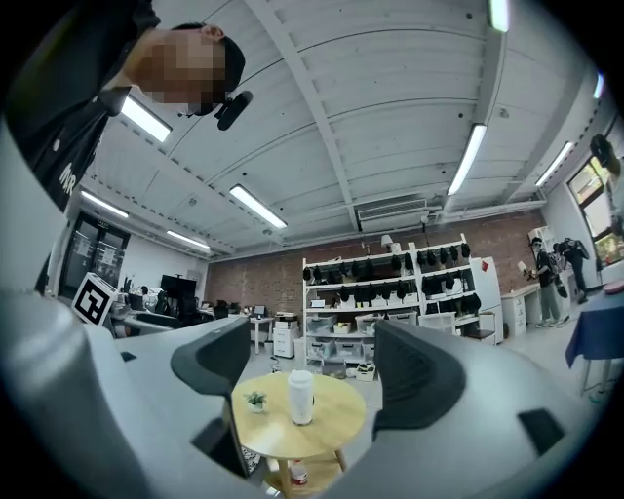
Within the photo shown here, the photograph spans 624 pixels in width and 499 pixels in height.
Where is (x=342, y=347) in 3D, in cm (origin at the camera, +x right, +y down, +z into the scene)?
(52.8, 163.3, 212.5)

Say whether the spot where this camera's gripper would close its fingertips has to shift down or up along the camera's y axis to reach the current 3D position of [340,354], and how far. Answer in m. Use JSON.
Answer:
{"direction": "down", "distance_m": 1.718}

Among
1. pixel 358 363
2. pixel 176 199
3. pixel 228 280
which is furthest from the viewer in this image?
pixel 228 280

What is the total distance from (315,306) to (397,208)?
2405 millimetres

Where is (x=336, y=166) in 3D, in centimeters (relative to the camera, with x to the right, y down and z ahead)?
(33.3, -103.1, 171.5)

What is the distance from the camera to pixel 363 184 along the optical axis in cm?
223.8

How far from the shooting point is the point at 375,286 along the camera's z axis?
2.306 metres

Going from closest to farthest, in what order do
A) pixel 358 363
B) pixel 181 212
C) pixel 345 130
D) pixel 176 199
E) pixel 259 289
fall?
pixel 345 130, pixel 358 363, pixel 176 199, pixel 181 212, pixel 259 289

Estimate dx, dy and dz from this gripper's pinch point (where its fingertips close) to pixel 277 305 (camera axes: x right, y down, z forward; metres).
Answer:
(-0.830, 1.414, 3.453)

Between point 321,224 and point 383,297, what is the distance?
2.088 meters

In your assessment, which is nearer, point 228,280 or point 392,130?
point 392,130

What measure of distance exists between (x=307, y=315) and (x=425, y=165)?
3308 mm

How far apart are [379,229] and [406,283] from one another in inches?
50.42

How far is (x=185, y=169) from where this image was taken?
1688 mm

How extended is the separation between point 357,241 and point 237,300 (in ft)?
12.540

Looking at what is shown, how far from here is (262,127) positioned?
1346mm

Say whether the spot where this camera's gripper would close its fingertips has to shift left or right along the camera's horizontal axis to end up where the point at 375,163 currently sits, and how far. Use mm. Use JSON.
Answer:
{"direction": "right", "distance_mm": 931}

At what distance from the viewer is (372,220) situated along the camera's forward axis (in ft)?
8.754

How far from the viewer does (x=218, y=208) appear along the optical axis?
2.417m

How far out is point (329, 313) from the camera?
273.5 cm

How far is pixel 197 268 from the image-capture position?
4.762 metres

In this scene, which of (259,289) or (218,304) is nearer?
(218,304)

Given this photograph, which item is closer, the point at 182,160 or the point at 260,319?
the point at 182,160

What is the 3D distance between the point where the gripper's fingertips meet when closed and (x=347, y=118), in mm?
1906

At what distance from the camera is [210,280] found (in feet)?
16.223

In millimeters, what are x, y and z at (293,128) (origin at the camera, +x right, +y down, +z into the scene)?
(-185, -1343, 1389)

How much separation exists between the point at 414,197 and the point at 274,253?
3616 millimetres
